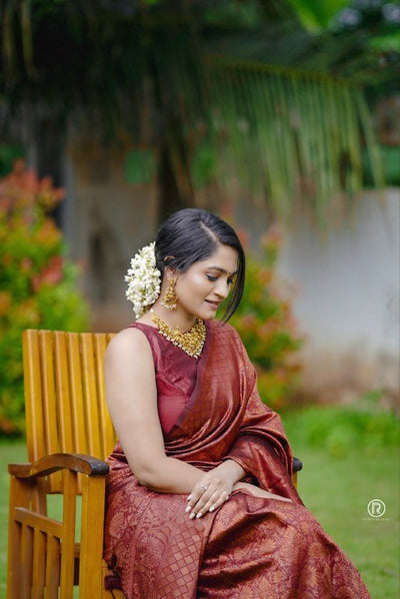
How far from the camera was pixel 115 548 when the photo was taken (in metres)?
6.04

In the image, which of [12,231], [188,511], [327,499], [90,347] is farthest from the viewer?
[12,231]

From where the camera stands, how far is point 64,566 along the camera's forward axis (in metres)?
6.21

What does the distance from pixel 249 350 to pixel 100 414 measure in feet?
28.1

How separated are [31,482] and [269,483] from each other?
114 centimetres

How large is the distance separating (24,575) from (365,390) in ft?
30.7

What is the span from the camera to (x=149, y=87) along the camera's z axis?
16801 millimetres

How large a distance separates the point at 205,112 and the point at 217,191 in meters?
1.86

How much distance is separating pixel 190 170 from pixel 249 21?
2903mm

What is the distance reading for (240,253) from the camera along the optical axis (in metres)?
6.30

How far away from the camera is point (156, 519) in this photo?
19.2 feet

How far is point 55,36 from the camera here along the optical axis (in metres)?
16.1

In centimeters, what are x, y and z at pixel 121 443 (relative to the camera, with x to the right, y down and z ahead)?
(-24, 44, 602)

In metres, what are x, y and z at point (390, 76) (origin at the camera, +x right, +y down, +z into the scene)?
(1.50, -1.75, 15.61)

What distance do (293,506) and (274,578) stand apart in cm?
33

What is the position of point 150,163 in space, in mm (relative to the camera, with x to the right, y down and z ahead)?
(-417, -1150, 16755)

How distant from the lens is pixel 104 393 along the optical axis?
25.1 feet

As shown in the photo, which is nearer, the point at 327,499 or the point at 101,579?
the point at 101,579

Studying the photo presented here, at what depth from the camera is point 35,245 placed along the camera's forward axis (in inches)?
591

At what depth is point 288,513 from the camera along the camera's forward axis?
5695 millimetres

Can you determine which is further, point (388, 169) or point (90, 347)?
point (388, 169)

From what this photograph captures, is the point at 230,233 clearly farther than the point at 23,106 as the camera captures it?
No

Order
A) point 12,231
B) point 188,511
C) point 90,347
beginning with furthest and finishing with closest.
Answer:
point 12,231 → point 90,347 → point 188,511
